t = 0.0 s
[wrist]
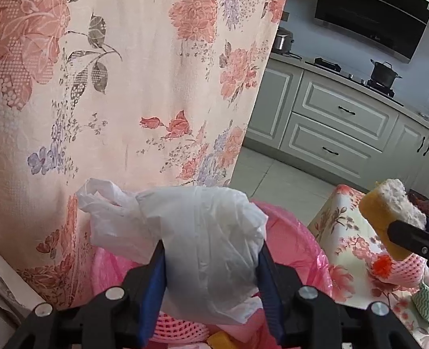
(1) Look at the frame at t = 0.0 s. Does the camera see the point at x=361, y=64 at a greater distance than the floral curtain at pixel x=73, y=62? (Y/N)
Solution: Y
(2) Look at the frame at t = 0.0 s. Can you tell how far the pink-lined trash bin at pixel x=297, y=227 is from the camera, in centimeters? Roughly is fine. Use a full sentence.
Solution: The camera is separated from the pink-lined trash bin at pixel x=297, y=227 by 28cm.
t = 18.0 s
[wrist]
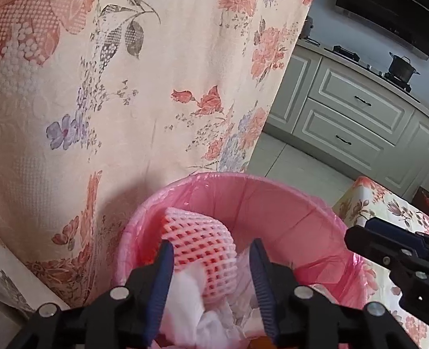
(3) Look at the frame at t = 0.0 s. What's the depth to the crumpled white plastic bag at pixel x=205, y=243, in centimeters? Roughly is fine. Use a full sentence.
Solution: The crumpled white plastic bag at pixel x=205, y=243 appears at a camera distance of 10cm.
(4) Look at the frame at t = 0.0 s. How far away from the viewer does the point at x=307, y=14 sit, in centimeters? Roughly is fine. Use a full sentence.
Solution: The point at x=307, y=14 is at a depth of 172cm.
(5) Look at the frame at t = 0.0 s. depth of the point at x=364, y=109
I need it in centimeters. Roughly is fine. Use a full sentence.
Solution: The point at x=364, y=109 lies at roughly 143cm from the camera.
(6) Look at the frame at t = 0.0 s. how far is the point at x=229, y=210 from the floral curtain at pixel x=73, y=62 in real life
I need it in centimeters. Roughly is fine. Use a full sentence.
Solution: The distance of the floral curtain at pixel x=73, y=62 from the point at x=229, y=210 is about 17cm.
